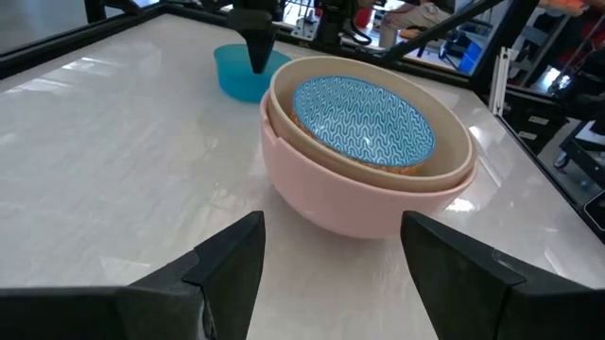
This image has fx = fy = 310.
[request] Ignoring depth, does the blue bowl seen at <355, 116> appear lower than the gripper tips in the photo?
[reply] Nope.
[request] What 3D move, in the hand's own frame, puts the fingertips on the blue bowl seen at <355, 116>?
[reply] 3.3 centimeters right, 1.0 centimeters up and 17.4 centimeters forward, relative to the hand.
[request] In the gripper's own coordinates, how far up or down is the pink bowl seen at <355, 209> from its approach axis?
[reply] The up/down move of the end effector in its own frame that lines it up with the pink bowl seen at <355, 209> is 3.8 centimeters down.
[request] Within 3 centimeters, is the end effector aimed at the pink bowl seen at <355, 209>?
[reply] Nope
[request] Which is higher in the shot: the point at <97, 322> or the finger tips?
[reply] In the shot, the finger tips appear higher than the point at <97, 322>.
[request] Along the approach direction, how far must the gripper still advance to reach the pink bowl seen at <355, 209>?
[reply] I'd say 8.9 centimeters.
